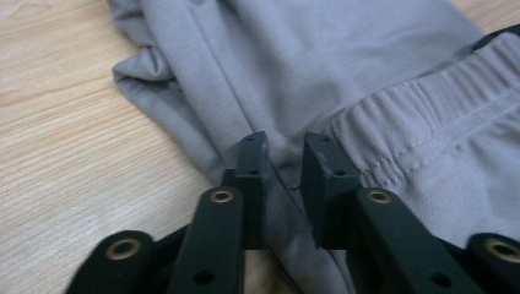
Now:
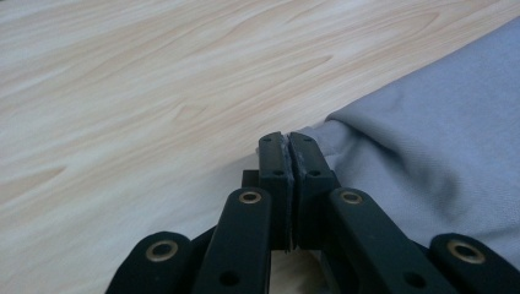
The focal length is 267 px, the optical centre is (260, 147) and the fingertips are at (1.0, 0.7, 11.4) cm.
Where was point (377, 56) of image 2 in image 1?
out of view
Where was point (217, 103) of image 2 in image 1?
[64, 4]
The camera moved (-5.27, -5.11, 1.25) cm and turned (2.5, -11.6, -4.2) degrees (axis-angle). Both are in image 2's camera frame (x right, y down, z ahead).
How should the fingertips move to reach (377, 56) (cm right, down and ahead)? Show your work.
Same point in image 1: out of view, so can't triangulate
Depth by eye ≈ 18.1 cm
Right of the camera = (x - centre x) · depth / focal length = (377 - 260) · 18.1 / 267 = 7.9 cm
Down from the camera = (y - centre y) · depth / focal length = (56 - 147) · 18.1 / 267 = -6.2 cm
Offset = (right, down, depth) - fingertips = (7.9, -6.2, 18.1) - (1.0, 0.7, 11.4) = (6.9, -6.9, 6.7) cm
If I closed now, would that point be between the fingertips? no
